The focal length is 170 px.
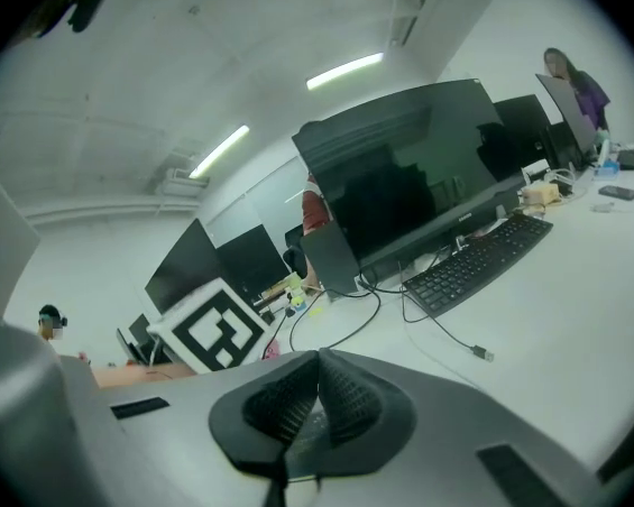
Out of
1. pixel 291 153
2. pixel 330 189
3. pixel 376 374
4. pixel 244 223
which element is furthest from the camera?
pixel 244 223

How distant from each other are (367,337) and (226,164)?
4034 millimetres

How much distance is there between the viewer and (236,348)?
0.351 ft

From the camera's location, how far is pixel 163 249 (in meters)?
2.50

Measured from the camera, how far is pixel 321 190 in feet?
1.27

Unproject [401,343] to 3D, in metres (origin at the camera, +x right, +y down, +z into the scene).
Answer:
(0.152, 0.161, 0.266)

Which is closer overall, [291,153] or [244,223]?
[291,153]

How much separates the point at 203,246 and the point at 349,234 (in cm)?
44.0

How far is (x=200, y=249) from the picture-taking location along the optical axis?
48.6 cm

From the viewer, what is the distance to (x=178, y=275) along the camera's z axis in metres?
0.54

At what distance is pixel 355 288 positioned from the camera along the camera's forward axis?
0.56 meters

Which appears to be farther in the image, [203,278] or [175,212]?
[175,212]

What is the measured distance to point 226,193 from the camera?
3.25 m

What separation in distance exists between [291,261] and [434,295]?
58.97 inches

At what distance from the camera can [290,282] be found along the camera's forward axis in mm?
1157

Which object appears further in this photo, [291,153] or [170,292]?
[291,153]

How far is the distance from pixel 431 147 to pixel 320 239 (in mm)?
404

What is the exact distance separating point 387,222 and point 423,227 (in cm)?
9.3

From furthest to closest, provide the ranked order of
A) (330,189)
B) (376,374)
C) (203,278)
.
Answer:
(203,278)
(330,189)
(376,374)

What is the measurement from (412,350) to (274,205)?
10.686ft

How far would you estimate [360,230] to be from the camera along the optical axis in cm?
39.7

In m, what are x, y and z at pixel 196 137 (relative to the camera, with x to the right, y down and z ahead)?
(-2.161, -2.145, 2.414)

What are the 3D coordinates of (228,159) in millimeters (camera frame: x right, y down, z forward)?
(-1841, -1983, 3126)
